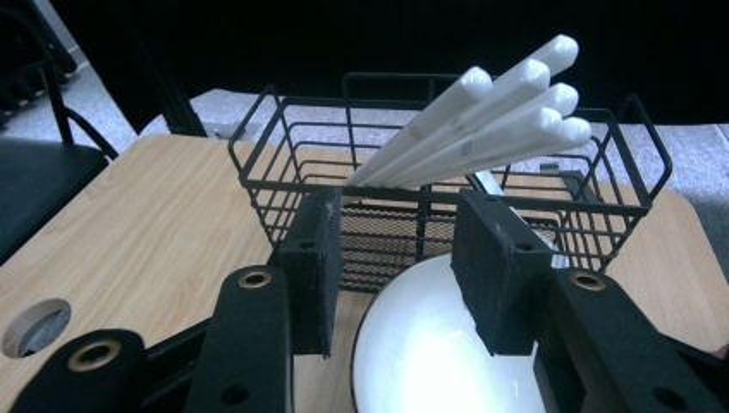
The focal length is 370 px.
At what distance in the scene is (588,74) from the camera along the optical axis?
1050mm

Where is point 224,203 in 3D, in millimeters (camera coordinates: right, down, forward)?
(-141, -4, 374)

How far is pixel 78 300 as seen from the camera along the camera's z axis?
0.310 meters

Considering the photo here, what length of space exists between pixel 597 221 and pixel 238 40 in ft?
4.176

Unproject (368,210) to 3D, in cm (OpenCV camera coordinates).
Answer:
(0.4, 0.3, 32.9)

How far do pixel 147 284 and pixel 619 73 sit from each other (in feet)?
4.036

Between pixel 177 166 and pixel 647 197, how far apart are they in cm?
42.5

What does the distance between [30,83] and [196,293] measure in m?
2.219

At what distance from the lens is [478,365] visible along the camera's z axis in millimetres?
171

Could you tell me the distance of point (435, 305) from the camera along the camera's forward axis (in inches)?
7.14

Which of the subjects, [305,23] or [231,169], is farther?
[305,23]

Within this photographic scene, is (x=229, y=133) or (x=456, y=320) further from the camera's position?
(x=229, y=133)

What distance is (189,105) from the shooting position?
135.5 centimetres

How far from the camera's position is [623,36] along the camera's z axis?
3.156ft

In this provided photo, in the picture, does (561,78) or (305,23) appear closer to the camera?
(561,78)

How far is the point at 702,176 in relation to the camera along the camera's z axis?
1.199 meters

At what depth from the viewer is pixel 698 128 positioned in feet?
4.454

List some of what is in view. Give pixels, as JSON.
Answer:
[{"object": "wire basket", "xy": [258, 184]}]
